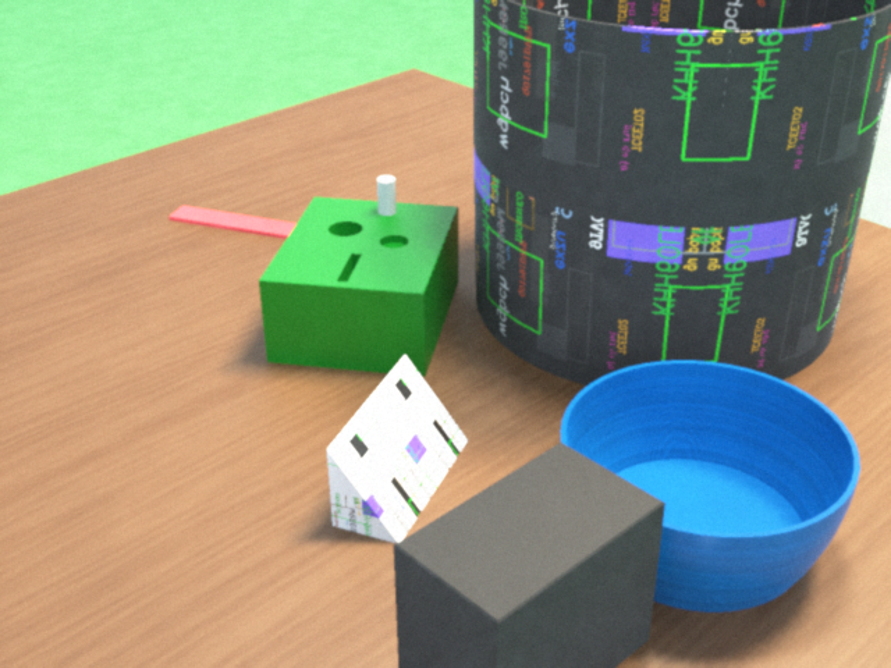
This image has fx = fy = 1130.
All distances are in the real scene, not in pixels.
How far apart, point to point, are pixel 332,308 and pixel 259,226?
8.2 in
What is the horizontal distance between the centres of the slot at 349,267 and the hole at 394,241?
1.7 in
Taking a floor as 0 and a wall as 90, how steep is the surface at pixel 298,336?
90 degrees
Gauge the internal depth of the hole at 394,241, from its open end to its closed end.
0.2 in
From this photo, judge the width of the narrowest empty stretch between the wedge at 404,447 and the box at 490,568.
2.6 in
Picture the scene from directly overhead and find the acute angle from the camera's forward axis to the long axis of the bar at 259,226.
70 degrees
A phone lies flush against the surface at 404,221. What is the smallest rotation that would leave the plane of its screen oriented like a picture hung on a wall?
90 degrees
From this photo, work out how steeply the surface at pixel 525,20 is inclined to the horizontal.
90 degrees
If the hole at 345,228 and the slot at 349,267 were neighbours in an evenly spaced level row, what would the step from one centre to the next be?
2.1 in
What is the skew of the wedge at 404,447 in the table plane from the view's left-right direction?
68 degrees
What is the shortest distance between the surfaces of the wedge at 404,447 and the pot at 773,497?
2.9 in
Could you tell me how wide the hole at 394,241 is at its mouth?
0.7 in
